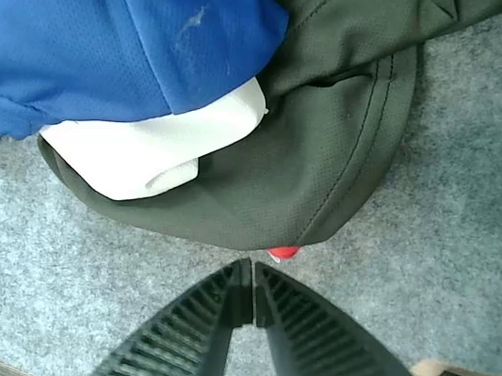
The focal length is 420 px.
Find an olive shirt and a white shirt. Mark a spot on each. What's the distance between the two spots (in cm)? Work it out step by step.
Olive shirt: at (334, 161), depth ≈ 17.3 cm
White shirt: at (154, 148), depth ≈ 17.3 cm
Offset across the image ≈ 7.3 cm
Depth offset = 17.3 - 17.3 = 0.0 cm
Distance = √(offset across the image² + depth offset²) = √(7.3² + 0.0²) = 7.3 cm
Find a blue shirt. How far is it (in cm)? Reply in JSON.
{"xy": [118, 39], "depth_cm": 13.4}
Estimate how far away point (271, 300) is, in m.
0.114
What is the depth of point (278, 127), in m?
0.188
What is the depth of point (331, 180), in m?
0.174
